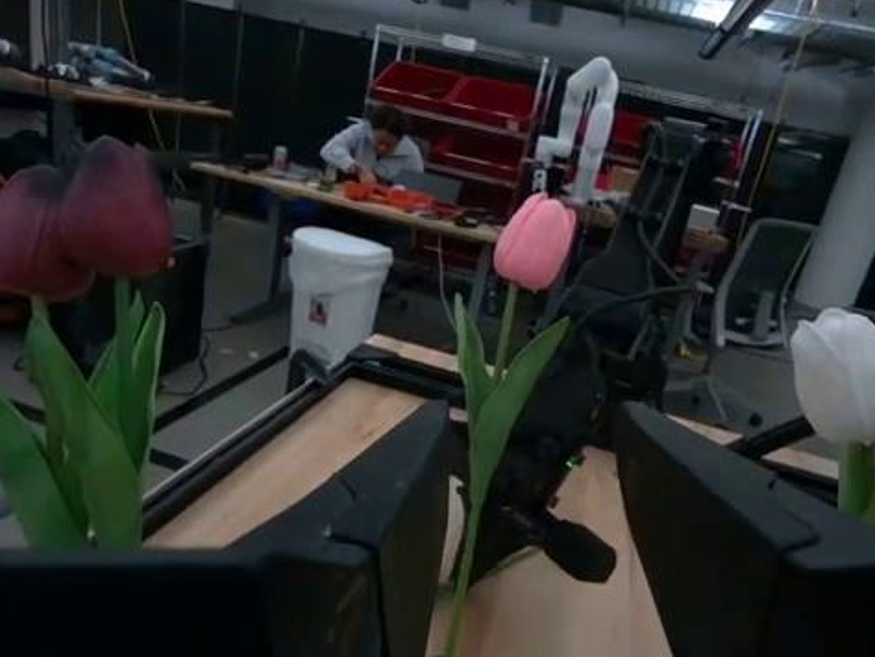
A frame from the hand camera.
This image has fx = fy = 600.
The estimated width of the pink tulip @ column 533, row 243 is 3.4 centimetres.
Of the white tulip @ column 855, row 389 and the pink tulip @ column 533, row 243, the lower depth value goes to the white tulip.
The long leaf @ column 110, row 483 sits 20.3 centimetres from the camera.
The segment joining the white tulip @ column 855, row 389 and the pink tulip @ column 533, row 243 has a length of 14.7 centimetres.
